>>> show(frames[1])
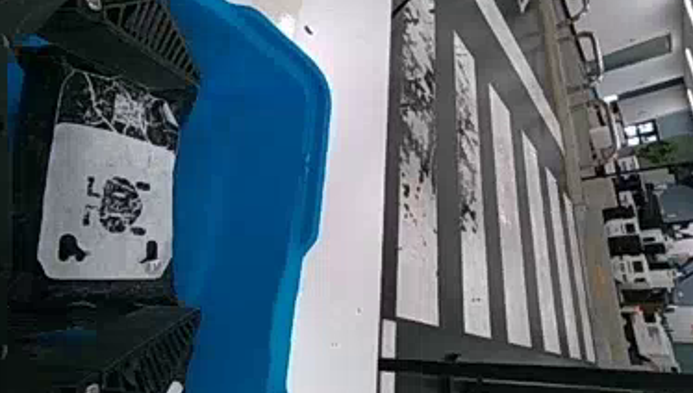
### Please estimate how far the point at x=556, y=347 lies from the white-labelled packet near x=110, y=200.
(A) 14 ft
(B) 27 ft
A

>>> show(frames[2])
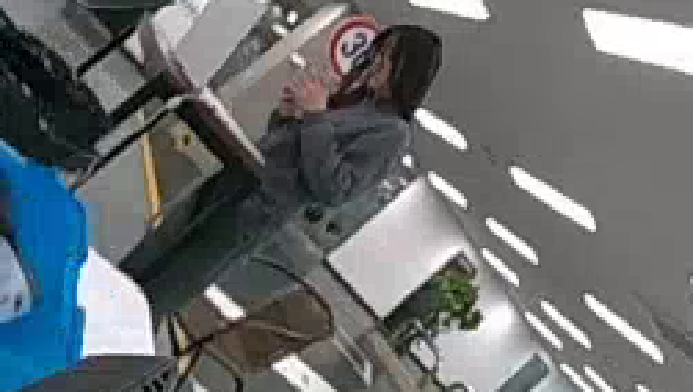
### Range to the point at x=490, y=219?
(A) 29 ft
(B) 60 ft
A

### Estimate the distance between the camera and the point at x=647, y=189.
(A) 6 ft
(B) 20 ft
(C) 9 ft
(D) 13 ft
D

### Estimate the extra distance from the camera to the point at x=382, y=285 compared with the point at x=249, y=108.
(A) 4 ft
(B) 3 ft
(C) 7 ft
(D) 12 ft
C

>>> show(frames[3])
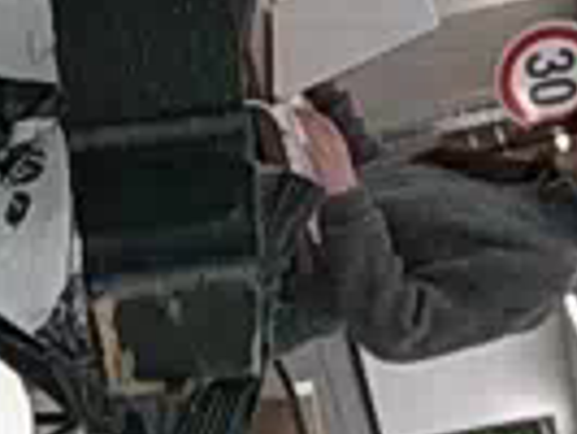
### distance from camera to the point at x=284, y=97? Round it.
4 ft

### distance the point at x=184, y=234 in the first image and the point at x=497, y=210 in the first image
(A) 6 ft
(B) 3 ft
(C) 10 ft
C

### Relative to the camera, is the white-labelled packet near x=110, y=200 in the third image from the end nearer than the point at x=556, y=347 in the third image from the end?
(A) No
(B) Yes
B

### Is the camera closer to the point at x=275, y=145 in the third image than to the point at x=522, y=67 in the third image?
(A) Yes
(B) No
A

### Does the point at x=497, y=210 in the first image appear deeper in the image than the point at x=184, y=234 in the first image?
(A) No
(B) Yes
B

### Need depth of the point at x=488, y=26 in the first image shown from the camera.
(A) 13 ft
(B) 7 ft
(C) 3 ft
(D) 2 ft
A

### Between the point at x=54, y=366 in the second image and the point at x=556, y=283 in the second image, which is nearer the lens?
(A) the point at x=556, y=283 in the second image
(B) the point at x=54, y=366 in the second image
B

